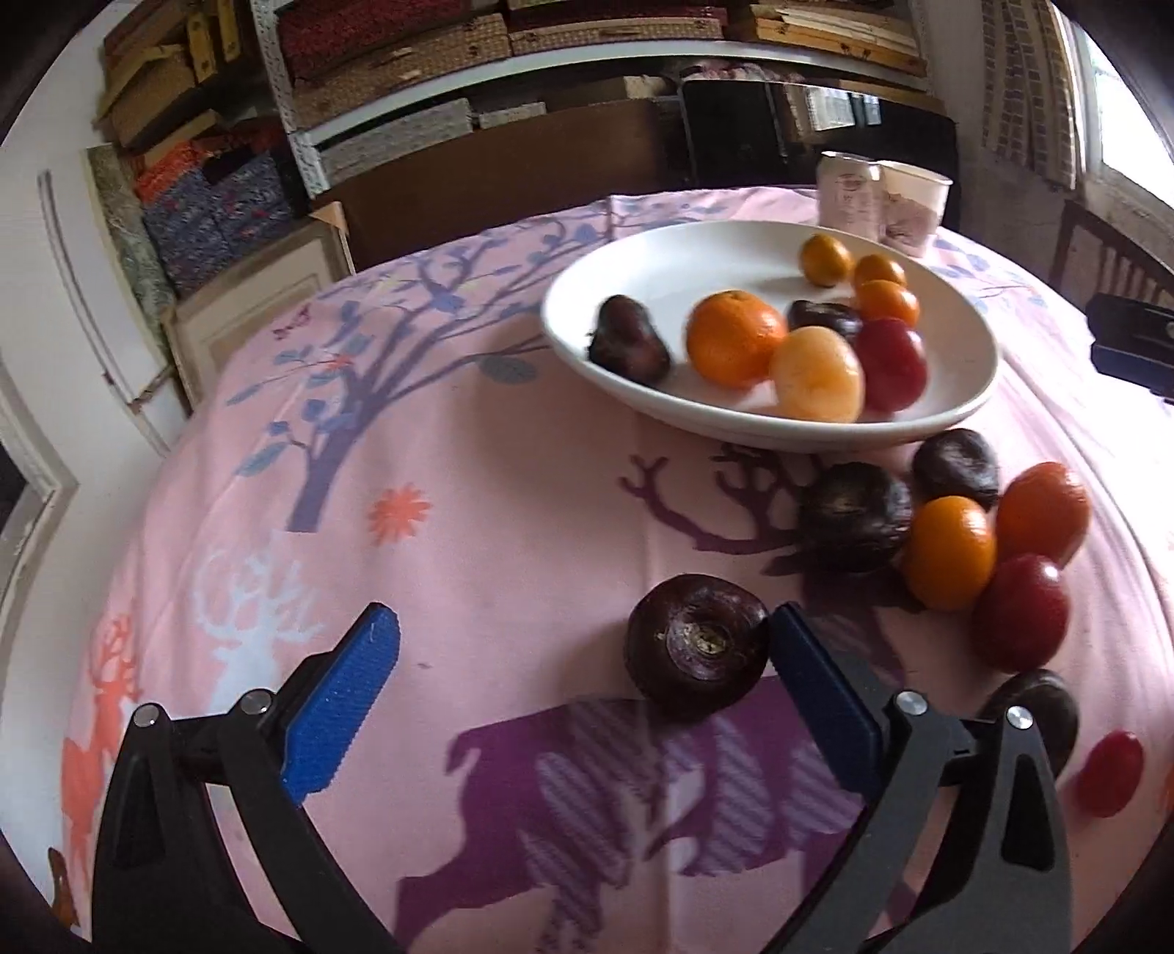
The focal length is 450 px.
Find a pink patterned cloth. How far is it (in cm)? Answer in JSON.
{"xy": [397, 445], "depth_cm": 22.1}
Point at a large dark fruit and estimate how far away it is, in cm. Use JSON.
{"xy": [695, 647], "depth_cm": 10.4}
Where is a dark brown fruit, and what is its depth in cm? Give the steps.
Location: (625, 346)
Endpoints: (596, 324), (670, 357)
Span in pixels = sqrt((670 - 596)**2 + (357 - 324)**2) = 81 px
Real span ~ 3.4 cm
Distance from the camera = focal length * real span / span in pixels = 450 * 3.4 / 81 = 18.9 cm
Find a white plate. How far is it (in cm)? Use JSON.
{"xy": [674, 266], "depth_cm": 28.7}
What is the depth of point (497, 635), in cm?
14.2
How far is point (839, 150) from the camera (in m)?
0.801
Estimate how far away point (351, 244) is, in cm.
91.1
